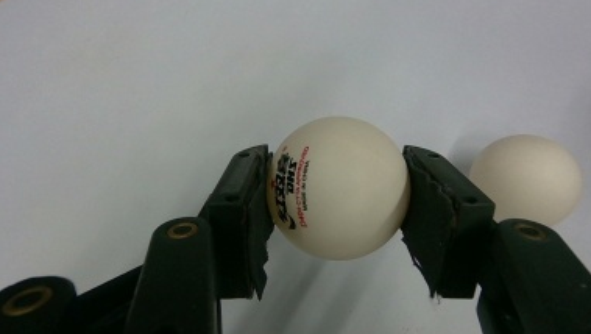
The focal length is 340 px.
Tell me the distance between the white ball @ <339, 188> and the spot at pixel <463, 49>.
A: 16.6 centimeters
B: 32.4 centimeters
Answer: A
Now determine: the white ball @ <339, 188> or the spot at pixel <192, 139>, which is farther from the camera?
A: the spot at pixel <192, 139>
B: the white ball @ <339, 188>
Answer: A
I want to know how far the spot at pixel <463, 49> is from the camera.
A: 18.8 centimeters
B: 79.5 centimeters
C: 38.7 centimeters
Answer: A
